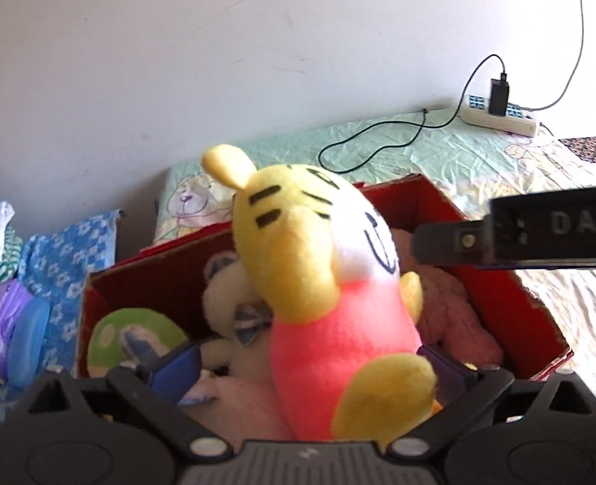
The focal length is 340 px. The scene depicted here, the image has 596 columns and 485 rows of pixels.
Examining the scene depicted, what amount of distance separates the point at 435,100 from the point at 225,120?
399 mm

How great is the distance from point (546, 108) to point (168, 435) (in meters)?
0.904

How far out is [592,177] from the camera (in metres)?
0.426

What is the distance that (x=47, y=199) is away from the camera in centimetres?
59.0

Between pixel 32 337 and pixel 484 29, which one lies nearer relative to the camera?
pixel 32 337

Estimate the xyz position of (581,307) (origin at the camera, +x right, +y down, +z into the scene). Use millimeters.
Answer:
(309, 66, 275)

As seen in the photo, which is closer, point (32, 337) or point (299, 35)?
point (32, 337)

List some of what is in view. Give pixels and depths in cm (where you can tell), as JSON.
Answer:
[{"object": "white bear", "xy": [231, 306]}, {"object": "tiger plush", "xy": [328, 306]}, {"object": "red box", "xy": [522, 297], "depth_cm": 17.5}, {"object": "green round toy", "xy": [134, 339]}, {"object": "pink plush", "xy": [458, 321], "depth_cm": 21.5}]

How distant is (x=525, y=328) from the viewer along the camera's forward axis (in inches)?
6.87

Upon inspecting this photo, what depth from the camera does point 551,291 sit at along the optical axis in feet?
0.981

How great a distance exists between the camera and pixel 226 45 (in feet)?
1.582

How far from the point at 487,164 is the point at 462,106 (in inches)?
7.25

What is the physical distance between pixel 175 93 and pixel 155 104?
0.040 metres

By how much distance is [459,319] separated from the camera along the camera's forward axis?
0.216m

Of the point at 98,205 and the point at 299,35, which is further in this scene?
the point at 98,205

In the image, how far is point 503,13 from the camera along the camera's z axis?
18.22 inches

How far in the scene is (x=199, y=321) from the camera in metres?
0.278

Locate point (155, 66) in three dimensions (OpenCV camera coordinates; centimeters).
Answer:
(-23.7, -29.4, 48.0)
